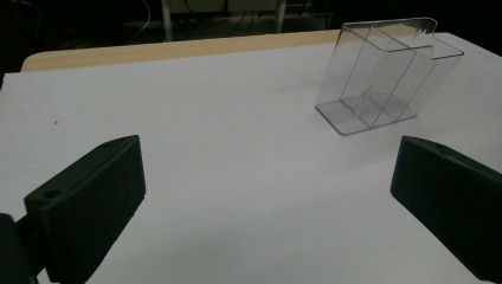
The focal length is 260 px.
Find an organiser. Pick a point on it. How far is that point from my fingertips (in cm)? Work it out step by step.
Where the fingertips would meet: at (274, 146), depth ≈ 11.2 cm
Organiser: at (384, 73), depth ≈ 23.5 cm
Ahead = object depth - fingertip depth = 23.5 - 11.2 = 12.3 cm
Right of the fingertips ≈ 11.2 cm
Down from the fingertips ≈ -6.5 cm
Total distance = sqrt(ahead^2 + right^2 + down^2) = sqrt(12.3^2 + 11.2^2 + (-6.5)^2) = 17.9 cm
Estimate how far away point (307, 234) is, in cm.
20.1
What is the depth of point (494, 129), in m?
0.326
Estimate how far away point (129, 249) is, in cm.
18.0
